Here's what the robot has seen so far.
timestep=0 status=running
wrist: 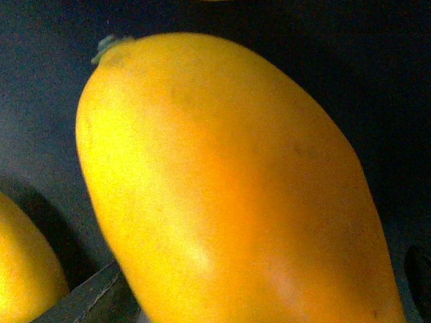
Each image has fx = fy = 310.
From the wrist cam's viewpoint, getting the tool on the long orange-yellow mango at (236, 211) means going up.
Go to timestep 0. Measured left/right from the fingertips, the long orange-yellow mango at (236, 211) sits 1.0 cm left.
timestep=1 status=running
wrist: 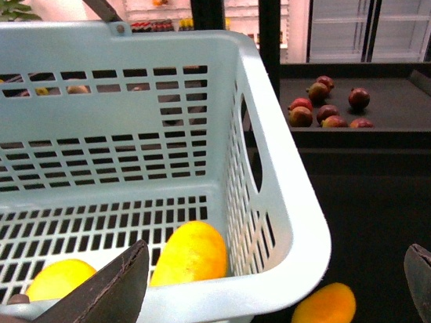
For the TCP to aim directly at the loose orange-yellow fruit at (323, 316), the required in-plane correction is 8.3 cm right and 27.2 cm down.
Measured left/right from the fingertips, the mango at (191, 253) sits 5.7 cm left.
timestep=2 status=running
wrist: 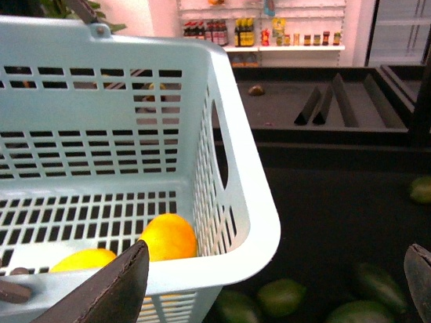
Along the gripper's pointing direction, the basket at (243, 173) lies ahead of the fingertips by 10.8 cm.
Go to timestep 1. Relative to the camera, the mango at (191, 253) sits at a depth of 25.6 cm.
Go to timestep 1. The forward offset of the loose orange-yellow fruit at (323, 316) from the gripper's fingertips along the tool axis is 18.1 cm.
